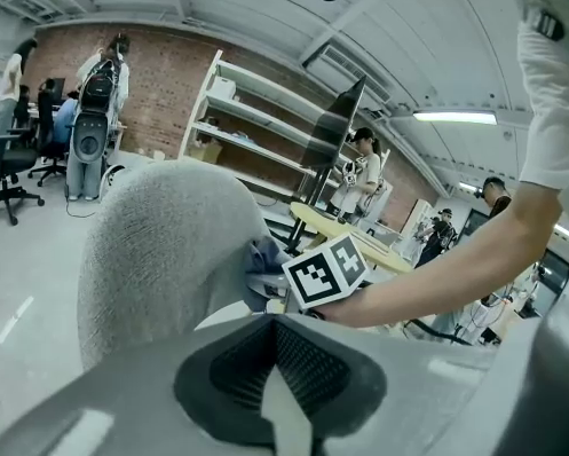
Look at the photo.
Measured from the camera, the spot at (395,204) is 388cm away.
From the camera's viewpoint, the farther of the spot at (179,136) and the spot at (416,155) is the spot at (416,155).
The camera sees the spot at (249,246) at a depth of 31cm.
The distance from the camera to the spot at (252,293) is 31cm.
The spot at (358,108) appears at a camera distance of 259cm.
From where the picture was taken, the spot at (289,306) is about 23cm away.
